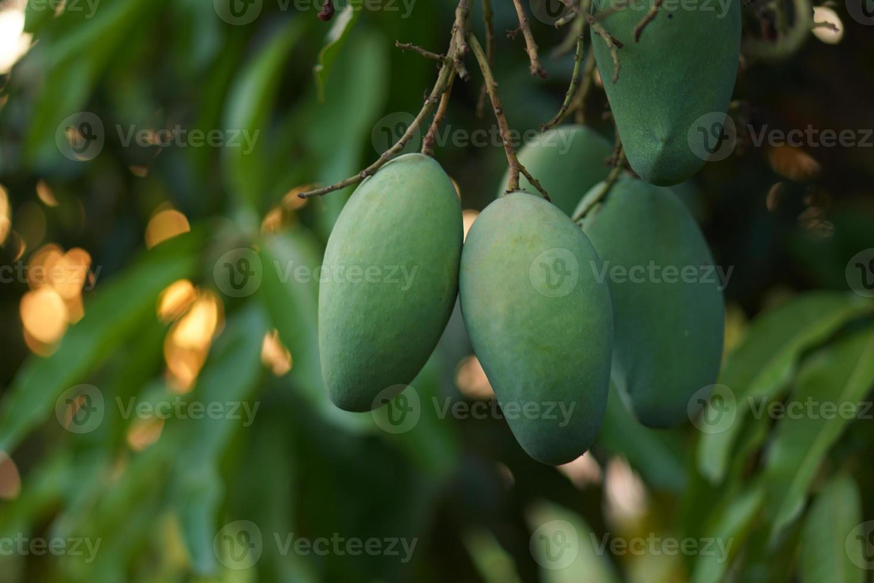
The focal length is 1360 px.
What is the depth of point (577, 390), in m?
0.551
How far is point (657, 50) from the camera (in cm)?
56.7
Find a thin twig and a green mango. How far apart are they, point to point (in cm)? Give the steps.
Thin twig: at (502, 122), depth ≈ 57.9 cm
Green mango: at (537, 322), depth ≈ 55.4 cm
Gap in the image plane ≈ 8.6 cm
Depth gap = 57.9 − 55.4 = 2.5 cm
Total distance = √(gap in the image plane² + depth gap²) = √(8.6² + 2.5²) = 9.0 cm
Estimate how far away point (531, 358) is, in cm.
55.2
